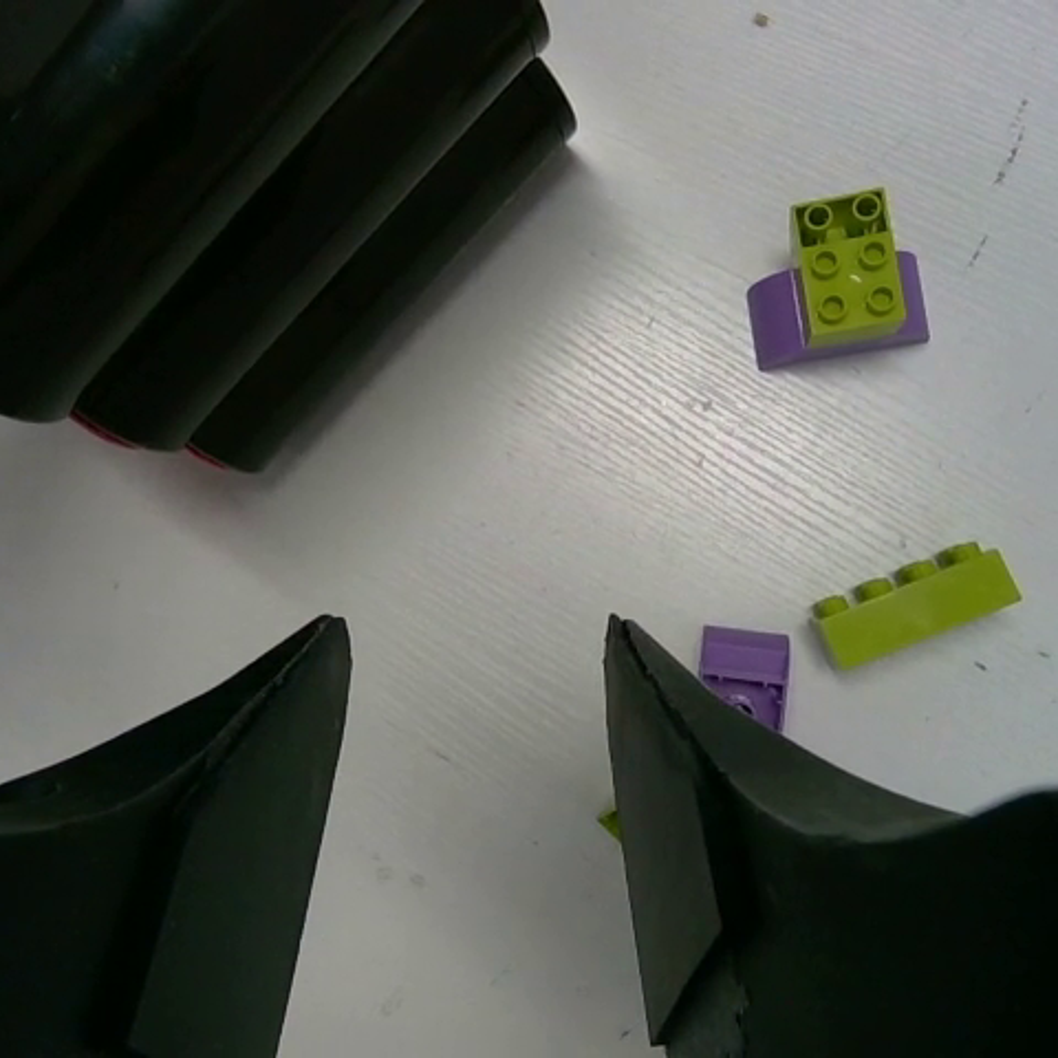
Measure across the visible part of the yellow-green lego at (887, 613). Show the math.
Actual size ≈ 6.4 cm
Opposite edges: (823, 640), (1005, 566)
Apparent size = sqrt((1005 - 823)^2 + (640 - 566)^2) = 196 px
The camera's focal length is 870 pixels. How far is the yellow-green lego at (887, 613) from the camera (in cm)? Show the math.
Distance from the camera = focal length * actual size / apparent size = 870 * 6.4 / 196 = 28.4 cm
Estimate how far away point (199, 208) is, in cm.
22.2
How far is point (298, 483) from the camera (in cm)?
37.9
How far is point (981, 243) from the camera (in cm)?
32.3
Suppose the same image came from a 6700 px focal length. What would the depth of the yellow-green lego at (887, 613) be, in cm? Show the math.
Distance from the camera = focal length * actual size / apparent size = 6700 * 6.4 / 196 = 218.8 cm
